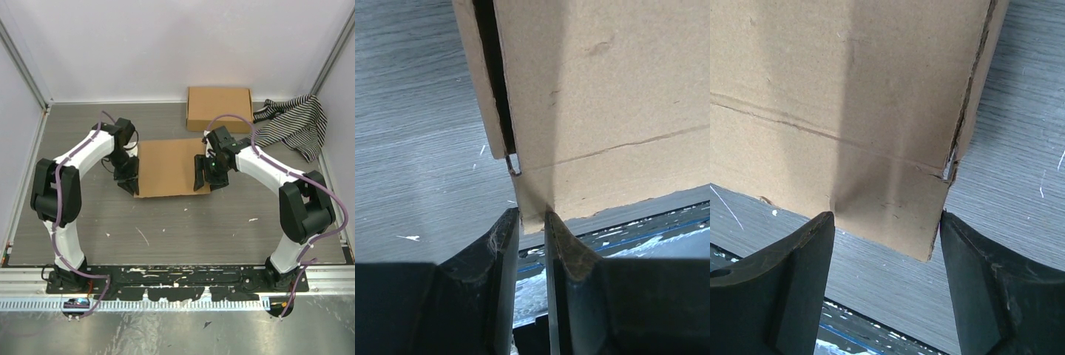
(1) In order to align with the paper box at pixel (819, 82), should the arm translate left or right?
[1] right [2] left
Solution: [2]
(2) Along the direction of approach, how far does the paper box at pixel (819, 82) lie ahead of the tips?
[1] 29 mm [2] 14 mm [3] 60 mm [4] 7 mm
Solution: [1]
